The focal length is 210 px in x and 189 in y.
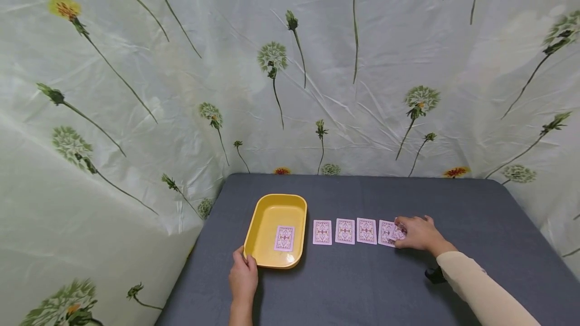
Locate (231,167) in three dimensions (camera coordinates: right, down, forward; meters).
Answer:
(-0.249, 0.018, 0.852)

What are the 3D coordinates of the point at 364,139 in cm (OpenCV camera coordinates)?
(23.2, -8.4, 69.1)

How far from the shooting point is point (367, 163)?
2.521 feet

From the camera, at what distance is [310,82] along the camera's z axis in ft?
1.874

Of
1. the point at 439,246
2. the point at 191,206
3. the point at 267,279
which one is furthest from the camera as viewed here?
the point at 191,206

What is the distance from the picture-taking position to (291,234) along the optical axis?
0.659 meters

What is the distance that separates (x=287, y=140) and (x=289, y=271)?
1.463ft

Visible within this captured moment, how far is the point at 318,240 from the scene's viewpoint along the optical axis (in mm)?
641

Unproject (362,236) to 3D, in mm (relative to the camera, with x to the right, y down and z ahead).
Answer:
(208, 245, 636)

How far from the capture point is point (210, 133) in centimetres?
73.3

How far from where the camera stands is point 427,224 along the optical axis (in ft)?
1.785

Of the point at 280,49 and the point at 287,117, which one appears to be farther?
the point at 287,117

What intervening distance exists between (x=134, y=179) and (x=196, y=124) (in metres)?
0.267

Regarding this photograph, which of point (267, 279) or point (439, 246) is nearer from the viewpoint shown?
point (439, 246)

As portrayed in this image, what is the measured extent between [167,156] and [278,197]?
1.166ft

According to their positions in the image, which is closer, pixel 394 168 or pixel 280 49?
pixel 280 49

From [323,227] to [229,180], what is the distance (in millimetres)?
448

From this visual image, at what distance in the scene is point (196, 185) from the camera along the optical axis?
28.93 inches

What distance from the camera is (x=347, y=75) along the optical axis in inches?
21.54

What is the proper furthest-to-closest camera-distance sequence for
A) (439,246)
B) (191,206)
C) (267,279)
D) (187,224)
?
(191,206) → (187,224) → (267,279) → (439,246)

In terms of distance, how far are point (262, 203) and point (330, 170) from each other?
0.988 ft

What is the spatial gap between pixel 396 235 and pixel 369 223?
0.279ft

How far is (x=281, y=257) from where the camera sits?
60.3cm
